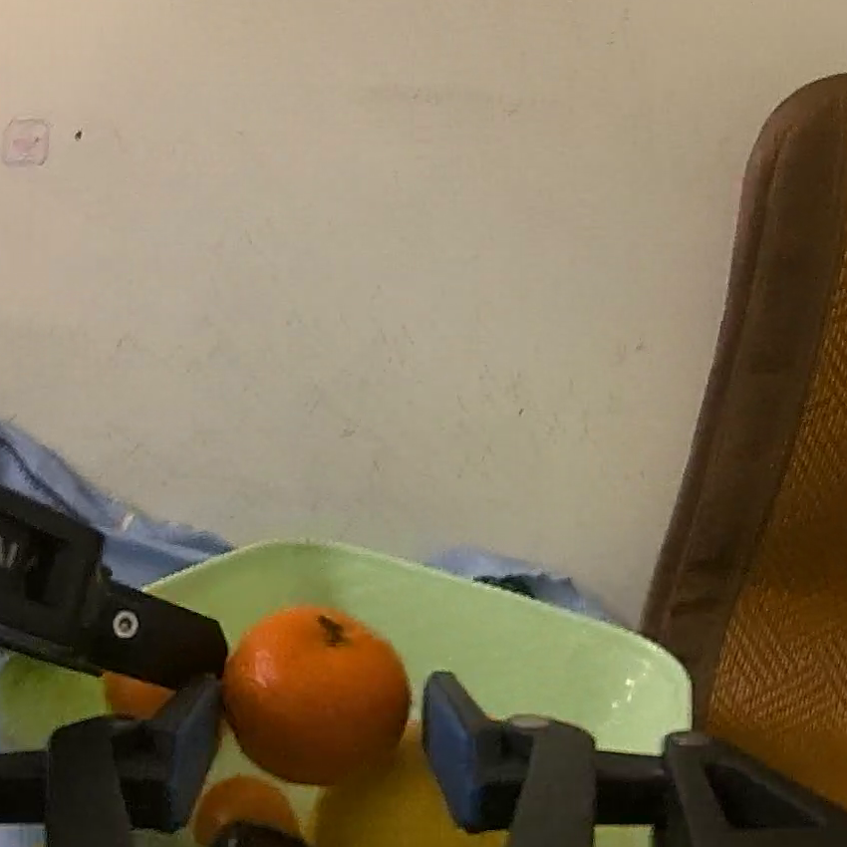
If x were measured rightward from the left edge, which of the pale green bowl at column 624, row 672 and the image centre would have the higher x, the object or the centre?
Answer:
the object
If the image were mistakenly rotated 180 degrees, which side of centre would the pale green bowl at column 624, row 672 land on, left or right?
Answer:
left
